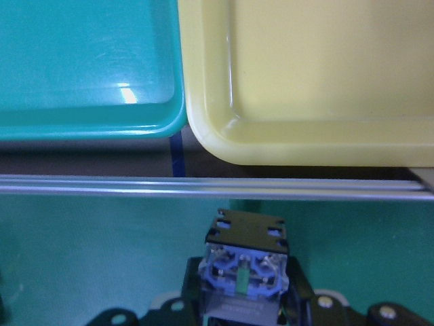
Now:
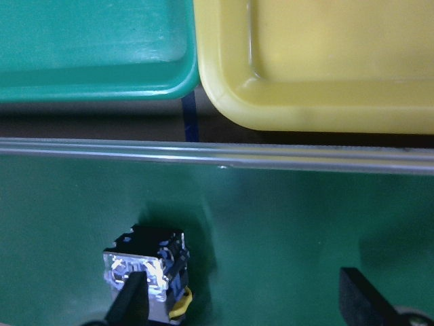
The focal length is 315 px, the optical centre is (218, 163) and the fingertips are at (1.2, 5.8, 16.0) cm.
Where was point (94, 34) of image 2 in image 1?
[88, 79]
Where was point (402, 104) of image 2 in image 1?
[362, 141]
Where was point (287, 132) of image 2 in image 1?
[265, 166]
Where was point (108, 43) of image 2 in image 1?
[101, 86]
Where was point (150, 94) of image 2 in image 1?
[142, 133]
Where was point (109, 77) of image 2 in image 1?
[103, 117]
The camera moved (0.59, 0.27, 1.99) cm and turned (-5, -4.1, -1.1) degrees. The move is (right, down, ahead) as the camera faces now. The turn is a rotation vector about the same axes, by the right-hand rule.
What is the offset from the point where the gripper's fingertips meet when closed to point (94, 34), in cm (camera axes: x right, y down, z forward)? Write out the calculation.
In image 1: (88, 79)
Lens distortion: small
Corrected for the turn = (88, 79) rotated by (5, 4.1, 1.1) degrees = (112, 49)
Shift in x = 112 - 94 = 18 px
Pixels from centre = 112 - 218 = -106 px
Depth = (focal length * move right - pixels from centre * move ahead) / shift = (315 * 0.59 - (-106) * 1.99) / 18 = (185.85 - (-210.94)) / 18 = 396.79 / 18 = 22.0 cm
Right of the camera = (x - centre x) * depth / focal length = (94 - 218) * 22.0 / 315 = -8.7 cm
Down from the camera = (y - centre y) * depth / focal length = (34 - 163) * 22.0 / 315 = -9.0 cm
Offset = (right, down, depth) - fingertips = (-8.7, -9.0, 22.0) - (1.2, 5.8, 16.0) = (-9.9, -14.8, 6.0) cm
Between the fingers? no
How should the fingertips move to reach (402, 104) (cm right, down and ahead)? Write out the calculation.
In image 1: (362, 141)
Lens distortion: small
Corrected for the turn = (362, 141) rotated by (5, 4.1, 1.1) degrees = (393, 115)
Shift in y = 115 - 104 = 11 px
Pixels from centre = 115 - 163 = -48 px
Depth = (focal length * move down - pixels from centre * move ahead) / shift = (315 * 0.27 - (-48) * 1.99) / 11 = (85.05 - (-95.52)) / 11 = 180.57 / 11 = 16.4 cm
Right of the camera = (x - centre x) * depth / focal length = (402 - 218) * 16.4 / 315 = 9.6 cm
Down from the camera = (y - centre y) * depth / focal length = (104 - 163) * 16.4 / 315 = -3.1 cm
Offset = (right, down, depth) - fingertips = (9.6, -3.1, 16.4) - (1.2, 5.8, 16.0) = (8.4, -8.9, 0.4) cm
Between the fingers? no
